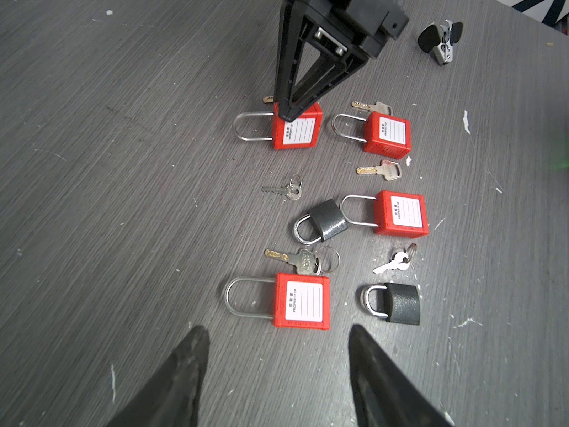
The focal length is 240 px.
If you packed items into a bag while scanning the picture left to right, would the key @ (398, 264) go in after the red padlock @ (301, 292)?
Yes.

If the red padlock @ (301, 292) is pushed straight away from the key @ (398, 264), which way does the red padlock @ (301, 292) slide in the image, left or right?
Left.

